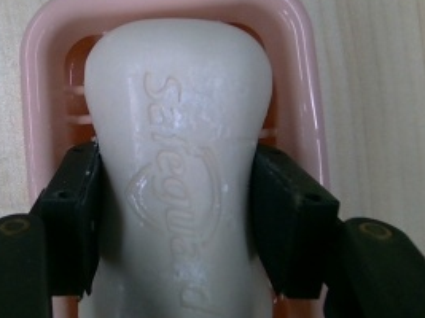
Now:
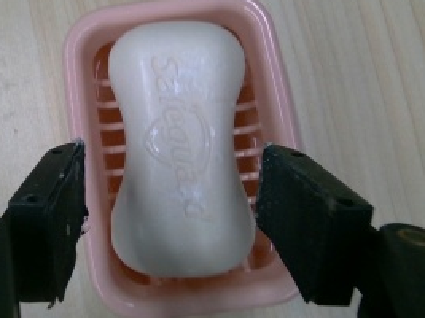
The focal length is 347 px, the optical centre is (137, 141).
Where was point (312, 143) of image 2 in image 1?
[338, 180]
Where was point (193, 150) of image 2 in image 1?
[194, 210]
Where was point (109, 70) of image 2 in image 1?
[84, 84]
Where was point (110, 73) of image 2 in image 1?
[86, 89]
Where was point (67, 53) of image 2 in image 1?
[29, 51]
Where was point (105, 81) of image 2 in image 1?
[80, 95]
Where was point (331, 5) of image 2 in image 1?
[382, 0]
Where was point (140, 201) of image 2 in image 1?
[118, 271]
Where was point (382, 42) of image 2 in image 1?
out of view
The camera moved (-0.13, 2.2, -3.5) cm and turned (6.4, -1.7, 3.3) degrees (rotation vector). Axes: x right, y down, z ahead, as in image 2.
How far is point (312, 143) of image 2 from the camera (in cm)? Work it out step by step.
Match in image 1: (338, 180)
Lens distortion: small
Without the rotation = (338, 180) rotated by (-6.4, 1.7, -3.3) degrees = (359, 209)
Parallax in y = 209 − 143 = 66 px
Pixels from centre = 209 − 141 = 68 px
Depth = (focal length × move down − pixels from centre × move ahead) ÷ parallax = (347 × 2.2 − 68 × (-3.5)) ÷ 66 = (763.4 − (-238)) ÷ 66 = 1001.4 ÷ 66 = 15.2 cm
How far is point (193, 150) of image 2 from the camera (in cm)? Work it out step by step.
Match in image 1: (194, 210)
Lens distortion: small
Without the rotation = (194, 210) rotated by (-6.4, 1.7, -3.3) degrees = (212, 248)
Parallax in y = 248 − 150 = 98 px
Pixels from centre = 248 − 141 = 107 px
Depth = (focal length × move down − pixels from centre × move ahead) ÷ parallax = (347 × 2.2 − 107 × (-3.5)) ÷ 98 = (763.4 − (-374.5)) ÷ 98 = 1137.9 ÷ 98 = 11.6 cm
